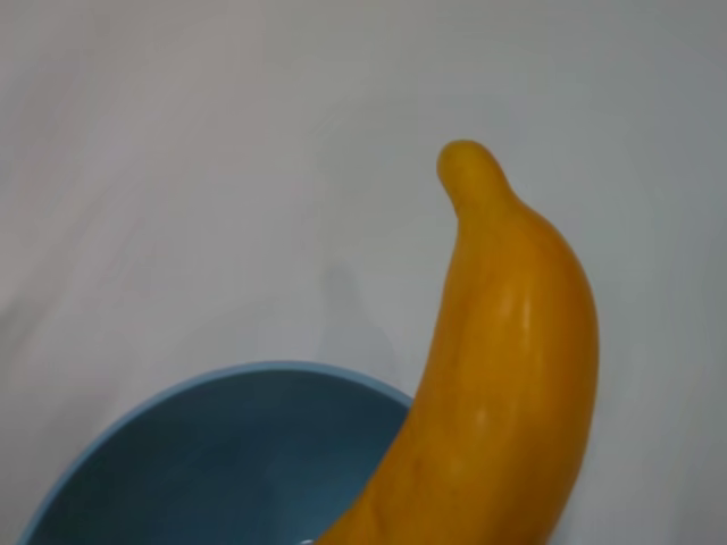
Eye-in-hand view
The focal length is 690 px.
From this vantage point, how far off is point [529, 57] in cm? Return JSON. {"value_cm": 36.1}
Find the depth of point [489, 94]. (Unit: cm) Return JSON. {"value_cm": 35.0}
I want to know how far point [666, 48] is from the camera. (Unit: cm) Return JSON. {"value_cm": 36.0}
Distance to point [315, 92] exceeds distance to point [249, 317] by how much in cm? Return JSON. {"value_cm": 5.9}
